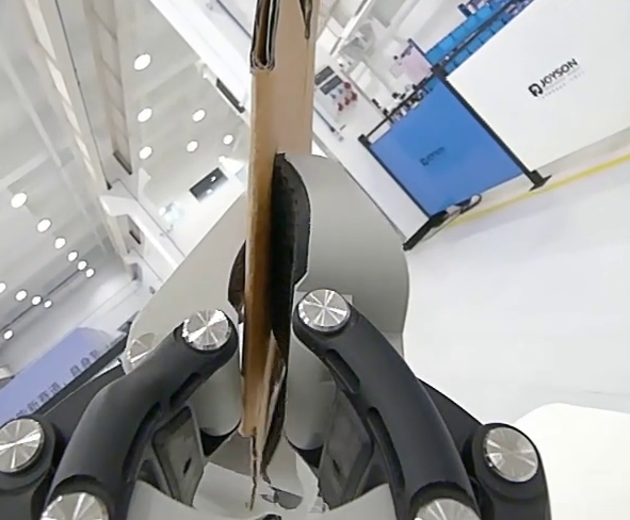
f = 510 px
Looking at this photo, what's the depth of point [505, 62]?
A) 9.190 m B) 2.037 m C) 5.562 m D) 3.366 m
D)

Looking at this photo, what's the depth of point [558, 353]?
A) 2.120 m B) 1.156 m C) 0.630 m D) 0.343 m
A)

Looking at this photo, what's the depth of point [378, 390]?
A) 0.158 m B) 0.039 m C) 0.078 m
C)

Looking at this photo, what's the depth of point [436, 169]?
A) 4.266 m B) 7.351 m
A)

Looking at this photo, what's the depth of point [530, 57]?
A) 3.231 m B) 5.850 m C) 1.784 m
A)

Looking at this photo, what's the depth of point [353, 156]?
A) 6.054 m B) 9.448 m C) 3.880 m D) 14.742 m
C)

